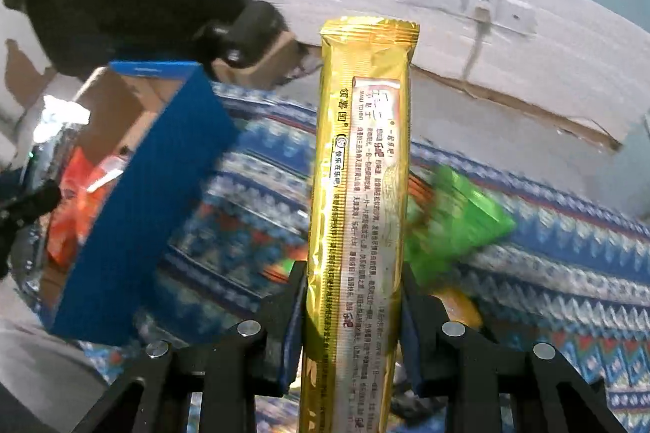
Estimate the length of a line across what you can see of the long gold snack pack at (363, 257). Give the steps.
Real size: about 2.9 cm
Edges: (309, 254), (401, 260)
Apparent size = sqrt((401 - 309)^2 + (260 - 254)^2) = 92 px
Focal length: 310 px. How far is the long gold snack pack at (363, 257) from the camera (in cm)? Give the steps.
Distance from the camera = focal length * real size / apparent size = 310 * 2.9 / 92 = 9.8 cm
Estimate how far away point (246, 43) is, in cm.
75.0
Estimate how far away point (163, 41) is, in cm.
63.4
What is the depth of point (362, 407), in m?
0.086
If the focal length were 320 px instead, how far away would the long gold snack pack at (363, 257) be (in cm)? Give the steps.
Distance from the camera = focal length * real size / apparent size = 320 * 2.9 / 92 = 10.1 cm
